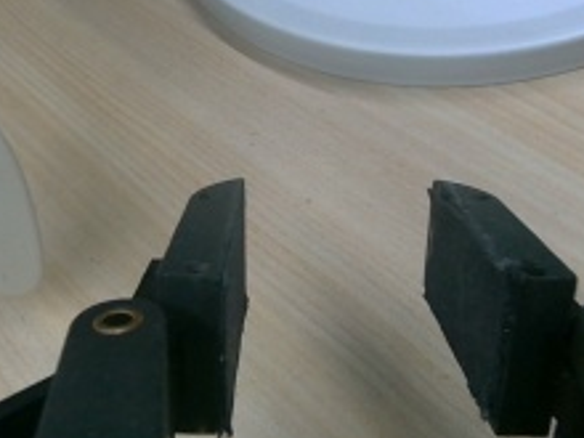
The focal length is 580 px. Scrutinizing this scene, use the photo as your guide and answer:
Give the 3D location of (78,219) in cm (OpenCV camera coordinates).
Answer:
(-6.1, 0.0, 16.3)

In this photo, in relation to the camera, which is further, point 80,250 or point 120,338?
point 80,250

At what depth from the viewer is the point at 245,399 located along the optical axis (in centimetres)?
13.3

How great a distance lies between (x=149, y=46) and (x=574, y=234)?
0.14m

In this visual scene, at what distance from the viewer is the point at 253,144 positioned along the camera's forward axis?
164 millimetres

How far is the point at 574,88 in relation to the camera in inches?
6.07

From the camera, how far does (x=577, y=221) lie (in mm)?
138

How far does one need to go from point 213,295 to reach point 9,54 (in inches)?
6.68

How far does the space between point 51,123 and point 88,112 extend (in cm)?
1.3

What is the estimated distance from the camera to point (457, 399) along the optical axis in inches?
4.94

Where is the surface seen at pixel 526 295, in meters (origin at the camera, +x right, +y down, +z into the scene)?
(0.028, 0.009, 0.070)

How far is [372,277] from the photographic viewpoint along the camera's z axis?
0.14 meters

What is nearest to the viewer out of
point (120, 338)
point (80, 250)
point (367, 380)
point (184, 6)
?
point (120, 338)

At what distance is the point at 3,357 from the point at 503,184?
0.13 meters

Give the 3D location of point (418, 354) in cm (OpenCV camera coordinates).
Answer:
(2.8, 3.0, 13.1)

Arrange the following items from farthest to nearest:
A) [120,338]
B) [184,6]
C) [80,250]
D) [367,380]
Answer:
[184,6]
[80,250]
[367,380]
[120,338]

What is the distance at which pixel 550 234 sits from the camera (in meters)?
0.14

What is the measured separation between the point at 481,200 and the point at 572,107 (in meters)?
0.08

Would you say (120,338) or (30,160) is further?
(30,160)

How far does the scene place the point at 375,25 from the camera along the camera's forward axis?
0.16 metres

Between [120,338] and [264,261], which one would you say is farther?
[264,261]

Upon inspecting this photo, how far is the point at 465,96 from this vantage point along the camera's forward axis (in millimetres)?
159
